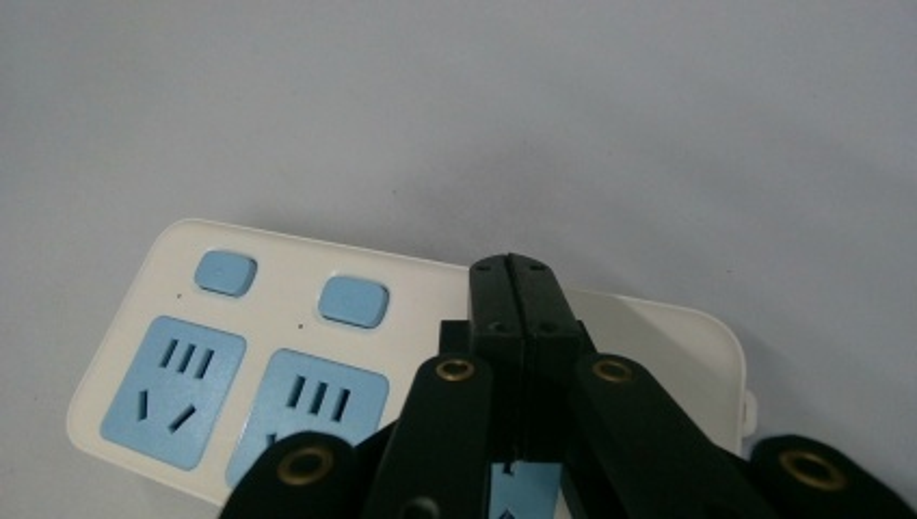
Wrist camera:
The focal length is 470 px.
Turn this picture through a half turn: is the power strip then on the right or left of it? right
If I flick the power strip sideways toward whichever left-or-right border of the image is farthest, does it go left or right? right
